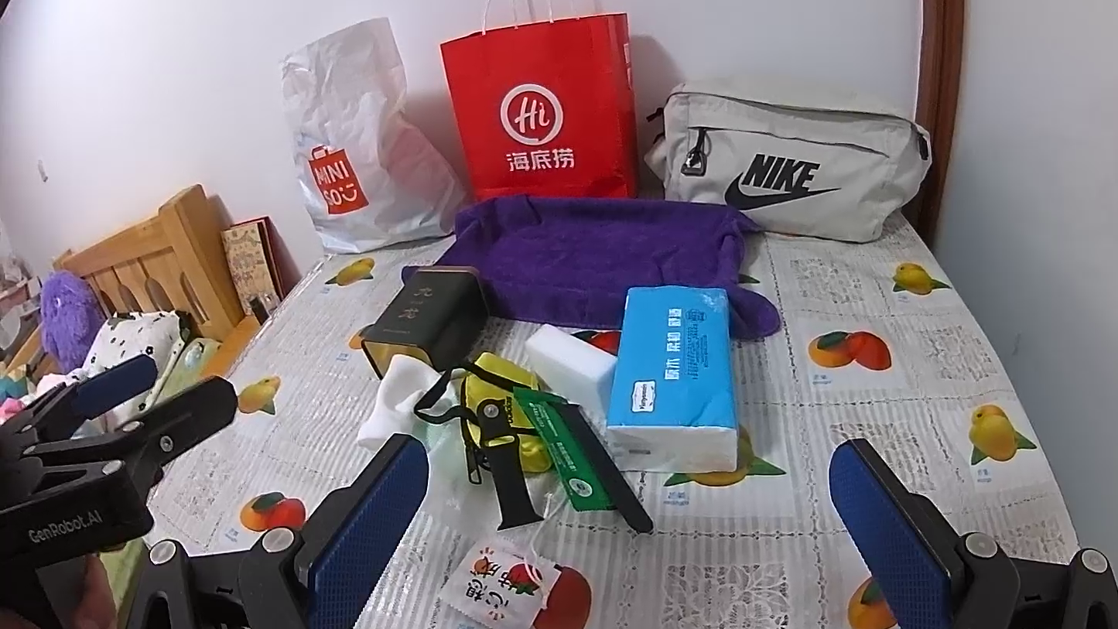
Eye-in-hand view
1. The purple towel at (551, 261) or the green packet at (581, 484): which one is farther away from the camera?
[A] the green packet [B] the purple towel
B
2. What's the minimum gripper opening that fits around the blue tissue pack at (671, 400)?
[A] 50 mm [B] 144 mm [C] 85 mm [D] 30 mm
C
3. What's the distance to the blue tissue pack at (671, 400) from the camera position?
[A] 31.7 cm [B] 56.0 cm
A
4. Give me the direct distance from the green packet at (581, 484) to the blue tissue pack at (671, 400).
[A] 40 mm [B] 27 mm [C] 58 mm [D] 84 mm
D
